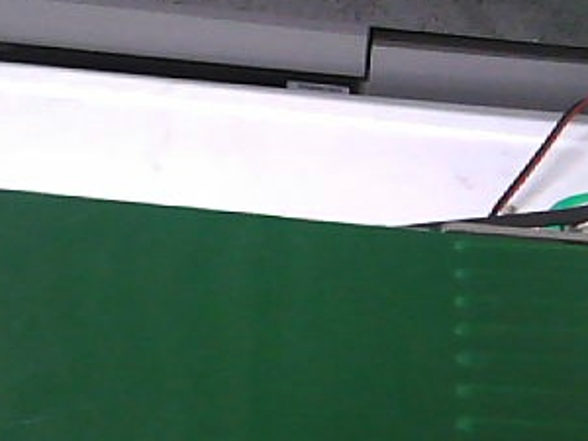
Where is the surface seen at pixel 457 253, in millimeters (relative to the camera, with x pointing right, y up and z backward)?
(68, -14, -397)

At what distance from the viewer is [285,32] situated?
57.0 centimetres

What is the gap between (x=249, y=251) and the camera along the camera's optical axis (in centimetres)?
39.5

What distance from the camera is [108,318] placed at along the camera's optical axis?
36.7cm

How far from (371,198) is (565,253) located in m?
0.144

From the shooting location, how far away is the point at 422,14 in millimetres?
530

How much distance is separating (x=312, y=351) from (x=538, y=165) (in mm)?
241

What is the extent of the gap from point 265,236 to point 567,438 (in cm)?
14.5

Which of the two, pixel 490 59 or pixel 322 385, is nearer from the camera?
pixel 322 385

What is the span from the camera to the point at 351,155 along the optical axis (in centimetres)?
54.6

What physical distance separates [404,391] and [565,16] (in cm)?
26.4

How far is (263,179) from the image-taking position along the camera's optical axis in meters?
0.529

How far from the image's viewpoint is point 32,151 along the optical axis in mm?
538

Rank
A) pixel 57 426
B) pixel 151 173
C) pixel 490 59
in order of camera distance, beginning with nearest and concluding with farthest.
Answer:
pixel 57 426 → pixel 151 173 → pixel 490 59

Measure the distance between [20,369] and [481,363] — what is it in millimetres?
168

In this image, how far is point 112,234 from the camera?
1.309ft

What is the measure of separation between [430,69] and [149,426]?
32.0cm

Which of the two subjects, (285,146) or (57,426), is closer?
(57,426)

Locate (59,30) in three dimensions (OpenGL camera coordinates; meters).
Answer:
(-0.139, 0.112, -0.586)

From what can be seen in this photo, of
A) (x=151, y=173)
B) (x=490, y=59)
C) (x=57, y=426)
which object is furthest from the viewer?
(x=490, y=59)

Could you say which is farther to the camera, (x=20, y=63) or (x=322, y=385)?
(x=20, y=63)

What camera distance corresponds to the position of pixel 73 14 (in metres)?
0.577

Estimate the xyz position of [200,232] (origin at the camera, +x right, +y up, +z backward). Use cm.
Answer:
(-3.9, -0.5, -40.2)
